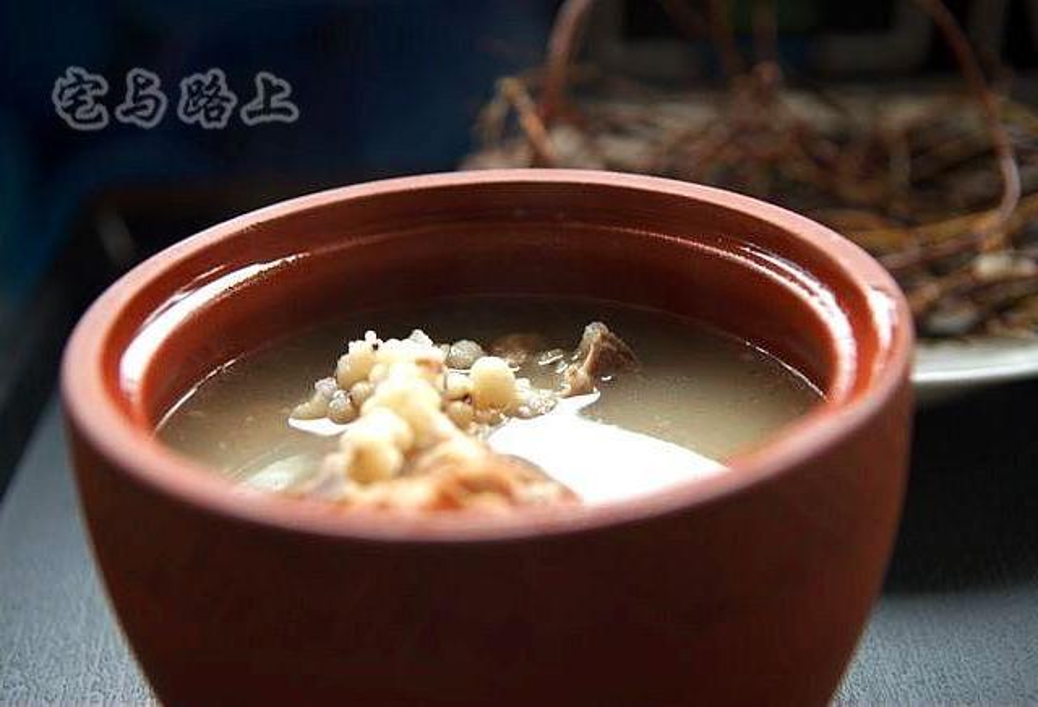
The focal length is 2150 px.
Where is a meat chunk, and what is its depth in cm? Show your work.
Pixel: (597, 360)
Edge pixels: (561, 393), (618, 338)
Size in the image = √((618 − 561)² + (393 − 338)²) = 79 px
Real size ≈ 1.5 cm
Depth = focal length × real size ÷ size in the image = 2150 × 1.5 ÷ 79 = 40.8 cm
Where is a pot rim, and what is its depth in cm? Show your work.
Pixel: (516, 526)
Edge pixels: (68, 415), (905, 357)
Size in the image = √((905 − 68)² + (415 − 357)²) = 839 px
Real size ≈ 13.1 cm
Depth = focal length × real size ÷ size in the image = 2150 × 13.1 ÷ 839 = 33.6 cm
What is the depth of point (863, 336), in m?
0.364
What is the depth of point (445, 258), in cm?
42.0
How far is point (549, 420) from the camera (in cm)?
39.6
